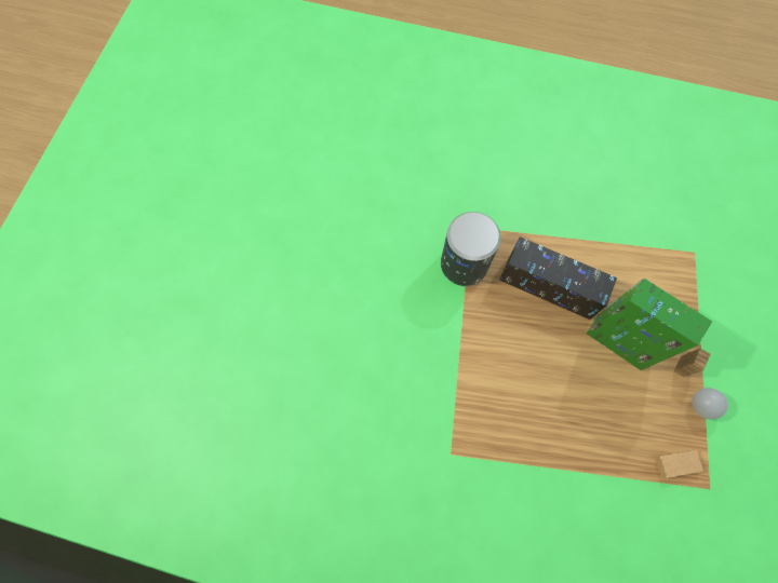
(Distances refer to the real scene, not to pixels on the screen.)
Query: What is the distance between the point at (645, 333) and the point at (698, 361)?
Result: About 11.0 cm.
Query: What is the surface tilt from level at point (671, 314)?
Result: About 0 deg.
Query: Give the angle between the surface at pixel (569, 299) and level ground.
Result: About 90 deg.
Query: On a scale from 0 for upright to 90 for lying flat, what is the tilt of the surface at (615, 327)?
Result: About 0 deg.
